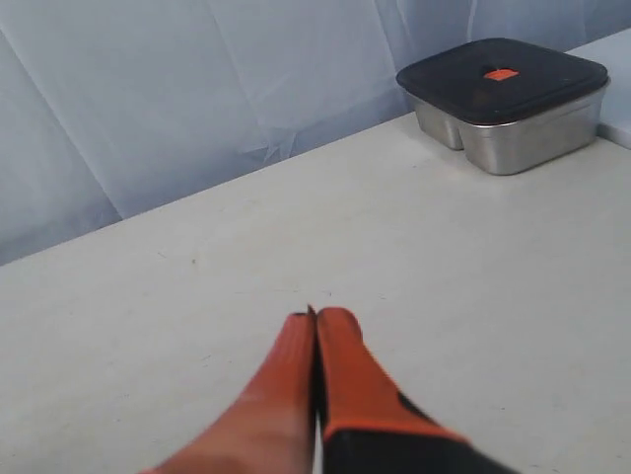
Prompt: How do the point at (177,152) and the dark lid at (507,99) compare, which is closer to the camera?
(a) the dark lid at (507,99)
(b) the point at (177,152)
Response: a

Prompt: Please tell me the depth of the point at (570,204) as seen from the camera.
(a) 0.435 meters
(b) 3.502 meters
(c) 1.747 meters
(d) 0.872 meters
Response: a

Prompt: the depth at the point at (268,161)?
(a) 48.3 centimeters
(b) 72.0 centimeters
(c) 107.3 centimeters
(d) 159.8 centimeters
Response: b

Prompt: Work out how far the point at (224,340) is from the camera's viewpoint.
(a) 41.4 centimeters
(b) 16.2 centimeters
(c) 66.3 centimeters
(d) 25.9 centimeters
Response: a

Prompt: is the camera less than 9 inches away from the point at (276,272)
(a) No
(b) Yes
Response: a

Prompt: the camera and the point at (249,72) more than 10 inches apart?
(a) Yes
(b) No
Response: a

